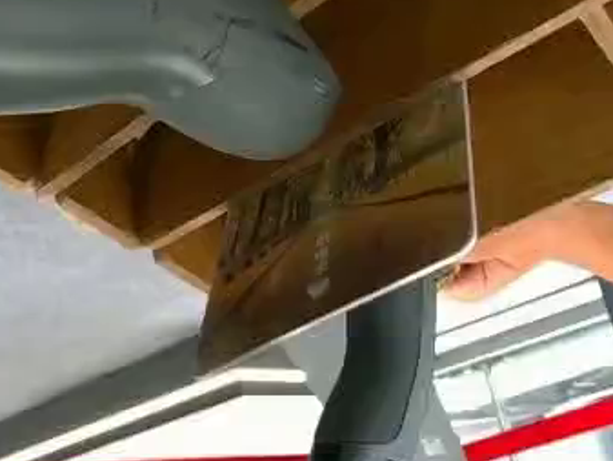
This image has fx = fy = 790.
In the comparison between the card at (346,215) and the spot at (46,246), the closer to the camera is the card at (346,215).
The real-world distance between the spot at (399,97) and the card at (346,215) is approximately 2.3 cm.
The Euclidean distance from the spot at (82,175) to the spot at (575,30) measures 10.1 cm.
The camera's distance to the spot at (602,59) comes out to 14.9 cm.
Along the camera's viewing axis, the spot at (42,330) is 298.1 cm out.
